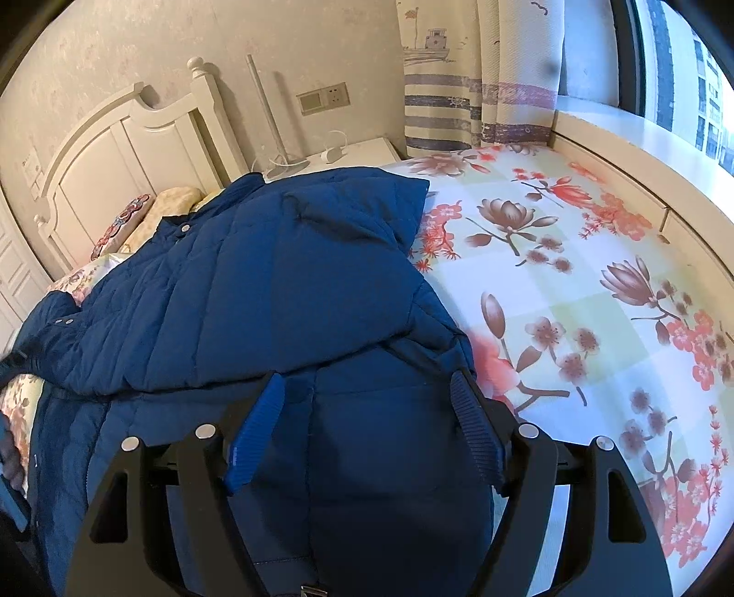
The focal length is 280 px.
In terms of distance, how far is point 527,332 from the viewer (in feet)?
0.461

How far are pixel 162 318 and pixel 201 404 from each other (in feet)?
0.284

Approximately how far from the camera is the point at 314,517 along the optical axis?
0.090 meters

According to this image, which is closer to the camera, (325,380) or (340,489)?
(340,489)

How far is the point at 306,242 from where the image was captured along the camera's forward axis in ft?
0.599

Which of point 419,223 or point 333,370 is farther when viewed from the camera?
point 419,223

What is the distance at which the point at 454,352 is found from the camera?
5.08 inches

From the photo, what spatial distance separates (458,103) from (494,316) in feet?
2.114

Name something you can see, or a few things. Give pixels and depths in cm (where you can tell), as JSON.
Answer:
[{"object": "bed", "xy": [573, 294], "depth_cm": 14.8}, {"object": "blue quilted jacket", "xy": [257, 285], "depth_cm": 16.7}, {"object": "headboard", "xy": [114, 166]}]

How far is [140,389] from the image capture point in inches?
5.48

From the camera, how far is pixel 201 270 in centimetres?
18.8

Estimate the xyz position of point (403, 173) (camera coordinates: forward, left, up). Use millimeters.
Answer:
(304, -39, 151)

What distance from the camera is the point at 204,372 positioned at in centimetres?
13.8

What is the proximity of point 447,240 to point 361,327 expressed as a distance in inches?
4.24

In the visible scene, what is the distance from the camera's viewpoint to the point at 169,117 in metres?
0.666

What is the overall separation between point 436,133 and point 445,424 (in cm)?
71.2

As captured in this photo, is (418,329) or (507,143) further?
(507,143)

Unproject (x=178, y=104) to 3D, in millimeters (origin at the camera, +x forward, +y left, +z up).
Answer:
(641, 679, 708)
